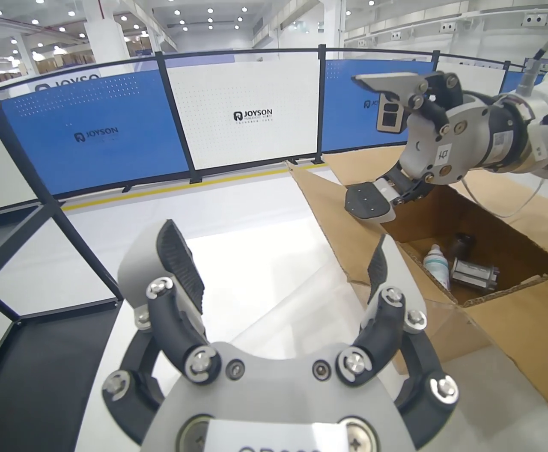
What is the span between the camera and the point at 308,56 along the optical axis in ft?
6.35

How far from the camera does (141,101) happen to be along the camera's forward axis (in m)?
1.78

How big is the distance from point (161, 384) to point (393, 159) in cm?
53.9

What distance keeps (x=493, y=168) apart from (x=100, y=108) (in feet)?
8.41

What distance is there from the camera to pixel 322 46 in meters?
1.92

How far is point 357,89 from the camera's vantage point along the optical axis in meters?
2.24

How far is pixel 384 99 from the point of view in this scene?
9.50 inches

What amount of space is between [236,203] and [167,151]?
3.210ft

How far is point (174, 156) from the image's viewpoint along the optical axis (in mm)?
2132

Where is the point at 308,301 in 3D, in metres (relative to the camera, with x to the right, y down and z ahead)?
(0.050, 0.130, 0.354)

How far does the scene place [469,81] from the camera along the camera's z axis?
2.45m

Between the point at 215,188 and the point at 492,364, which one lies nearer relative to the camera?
the point at 492,364

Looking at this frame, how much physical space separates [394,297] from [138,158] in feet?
8.40

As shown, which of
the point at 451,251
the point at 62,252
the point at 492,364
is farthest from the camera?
the point at 62,252

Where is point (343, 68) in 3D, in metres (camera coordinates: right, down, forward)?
(0.672, -1.660, 2.072)

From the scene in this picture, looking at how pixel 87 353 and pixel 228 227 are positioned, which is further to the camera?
pixel 228 227

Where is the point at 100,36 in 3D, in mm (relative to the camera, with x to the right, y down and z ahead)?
(-2779, -2950, 2814)

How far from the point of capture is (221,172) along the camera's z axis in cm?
237.3

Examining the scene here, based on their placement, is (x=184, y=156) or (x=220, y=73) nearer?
(x=220, y=73)

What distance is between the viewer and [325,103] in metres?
2.24

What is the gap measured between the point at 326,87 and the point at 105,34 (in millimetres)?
3604

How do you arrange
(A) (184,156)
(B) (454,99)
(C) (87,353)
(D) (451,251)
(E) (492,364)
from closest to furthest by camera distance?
(B) (454,99) < (E) (492,364) < (D) (451,251) < (C) (87,353) < (A) (184,156)

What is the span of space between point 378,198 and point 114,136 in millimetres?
2489
